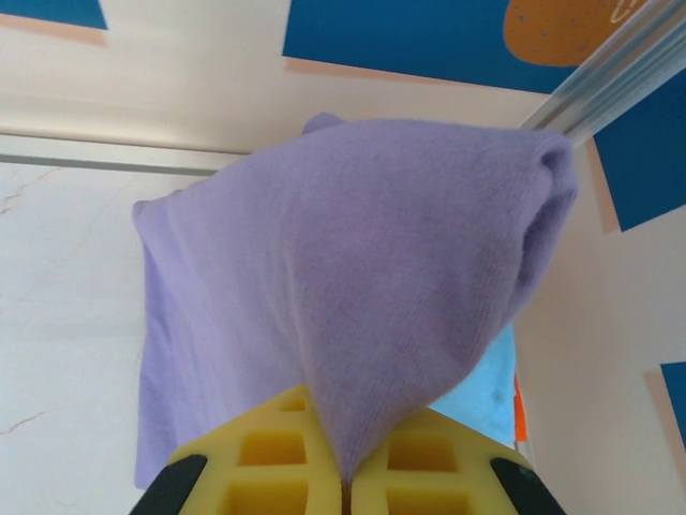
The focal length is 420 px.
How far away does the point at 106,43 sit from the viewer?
1.004ft

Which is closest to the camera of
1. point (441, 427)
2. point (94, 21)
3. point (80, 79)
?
point (441, 427)

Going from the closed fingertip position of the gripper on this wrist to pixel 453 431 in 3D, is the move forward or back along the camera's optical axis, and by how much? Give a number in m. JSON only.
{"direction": "back", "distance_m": 0.024}

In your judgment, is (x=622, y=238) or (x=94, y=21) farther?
(x=622, y=238)

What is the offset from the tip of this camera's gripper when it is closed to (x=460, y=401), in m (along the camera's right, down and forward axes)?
(0.104, 0.094, 0.277)

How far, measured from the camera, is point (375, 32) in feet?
1.036

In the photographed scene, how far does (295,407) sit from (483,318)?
39 mm

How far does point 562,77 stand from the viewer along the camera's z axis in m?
0.380

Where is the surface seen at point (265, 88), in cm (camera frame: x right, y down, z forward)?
(-6.5, -14.5, 36.0)

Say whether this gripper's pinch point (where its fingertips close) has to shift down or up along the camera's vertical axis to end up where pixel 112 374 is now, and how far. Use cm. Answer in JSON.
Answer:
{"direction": "down", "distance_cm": 6.1}

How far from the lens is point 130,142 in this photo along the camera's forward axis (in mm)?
406

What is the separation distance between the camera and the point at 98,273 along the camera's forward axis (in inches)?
14.22

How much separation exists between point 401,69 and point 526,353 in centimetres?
32.3

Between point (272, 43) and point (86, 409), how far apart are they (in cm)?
31.7

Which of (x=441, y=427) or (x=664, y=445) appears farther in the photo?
(x=664, y=445)

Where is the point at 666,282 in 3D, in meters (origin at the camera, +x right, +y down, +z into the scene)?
(0.253, 0.020, 0.324)

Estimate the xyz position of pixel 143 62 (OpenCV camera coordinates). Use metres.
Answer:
(-0.153, -0.151, 0.324)

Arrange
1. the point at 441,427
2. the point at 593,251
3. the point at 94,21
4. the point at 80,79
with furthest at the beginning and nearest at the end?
the point at 593,251 > the point at 80,79 > the point at 94,21 > the point at 441,427

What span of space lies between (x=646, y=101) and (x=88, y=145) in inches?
19.51

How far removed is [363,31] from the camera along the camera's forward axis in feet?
1.030

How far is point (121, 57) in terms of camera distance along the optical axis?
0.318m

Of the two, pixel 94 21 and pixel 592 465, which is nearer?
pixel 94 21

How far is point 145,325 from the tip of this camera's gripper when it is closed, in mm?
310

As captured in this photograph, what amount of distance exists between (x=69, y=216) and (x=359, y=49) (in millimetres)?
288

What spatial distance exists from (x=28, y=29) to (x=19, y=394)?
0.266 metres

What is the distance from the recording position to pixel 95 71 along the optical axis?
0.328 meters

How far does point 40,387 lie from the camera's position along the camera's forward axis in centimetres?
32.4
